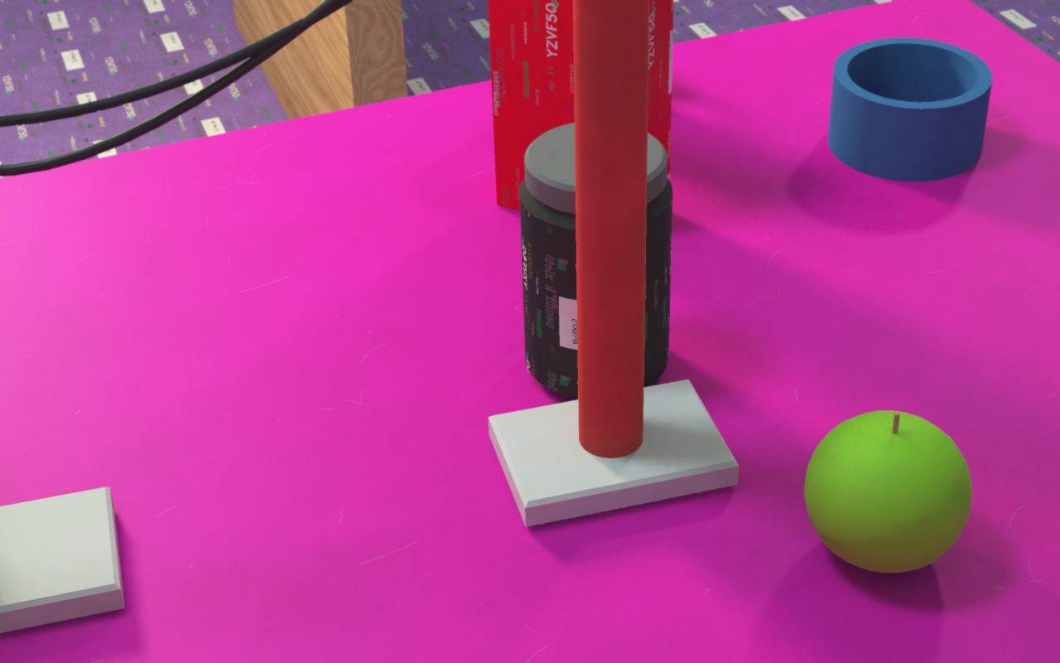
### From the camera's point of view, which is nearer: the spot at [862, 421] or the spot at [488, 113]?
spot at [862, 421]

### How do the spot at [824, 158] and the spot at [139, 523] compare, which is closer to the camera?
spot at [139, 523]

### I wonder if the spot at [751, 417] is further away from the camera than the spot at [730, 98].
No.

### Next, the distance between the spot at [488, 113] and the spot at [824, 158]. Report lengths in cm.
21.4

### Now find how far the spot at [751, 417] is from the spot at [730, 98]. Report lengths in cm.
32.8

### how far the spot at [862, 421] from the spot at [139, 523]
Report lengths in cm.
32.4

